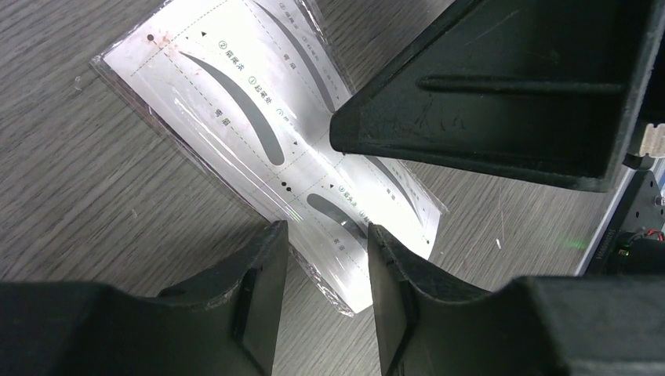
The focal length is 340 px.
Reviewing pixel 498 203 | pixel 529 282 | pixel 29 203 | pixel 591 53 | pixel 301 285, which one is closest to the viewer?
pixel 529 282

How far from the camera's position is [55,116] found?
111 millimetres

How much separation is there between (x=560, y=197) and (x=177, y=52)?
284 mm

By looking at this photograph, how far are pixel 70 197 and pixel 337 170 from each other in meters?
0.10

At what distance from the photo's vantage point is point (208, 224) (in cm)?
13.7

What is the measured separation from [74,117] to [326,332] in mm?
138

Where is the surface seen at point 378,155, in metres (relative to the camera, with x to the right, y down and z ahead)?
(0.015, -0.012, 0.113)

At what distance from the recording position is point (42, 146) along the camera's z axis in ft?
0.36

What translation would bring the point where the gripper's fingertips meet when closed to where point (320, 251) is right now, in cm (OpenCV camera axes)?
(-0.3, 1.1, 1.0)

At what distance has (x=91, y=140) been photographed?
11.6 centimetres

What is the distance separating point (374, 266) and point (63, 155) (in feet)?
0.37

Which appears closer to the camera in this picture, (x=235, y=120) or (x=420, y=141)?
(x=420, y=141)

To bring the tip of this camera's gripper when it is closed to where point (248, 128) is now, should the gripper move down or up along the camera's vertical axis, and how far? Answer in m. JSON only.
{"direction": "up", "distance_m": 0.043}

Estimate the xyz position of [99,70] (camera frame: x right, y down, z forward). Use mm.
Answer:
(-81, -42, 117)

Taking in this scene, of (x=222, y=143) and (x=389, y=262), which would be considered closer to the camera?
(x=389, y=262)

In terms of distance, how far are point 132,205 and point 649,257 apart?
36.7 centimetres

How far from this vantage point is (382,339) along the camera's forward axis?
0.11 metres

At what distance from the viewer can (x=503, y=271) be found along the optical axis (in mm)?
235

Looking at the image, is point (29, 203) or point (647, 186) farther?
point (647, 186)

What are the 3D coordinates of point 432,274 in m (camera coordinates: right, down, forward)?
(0.026, 0.022, 0.088)

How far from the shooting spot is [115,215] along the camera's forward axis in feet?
0.40

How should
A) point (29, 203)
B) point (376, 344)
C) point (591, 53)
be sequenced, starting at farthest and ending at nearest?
1. point (376, 344)
2. point (29, 203)
3. point (591, 53)

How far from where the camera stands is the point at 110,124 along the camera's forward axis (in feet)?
0.39

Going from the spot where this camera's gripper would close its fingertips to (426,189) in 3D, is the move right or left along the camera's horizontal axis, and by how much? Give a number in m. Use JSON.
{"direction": "right", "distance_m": 0.057}

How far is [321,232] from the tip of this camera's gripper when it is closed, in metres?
0.009

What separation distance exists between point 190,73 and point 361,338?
14.9 cm

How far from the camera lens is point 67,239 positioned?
114mm
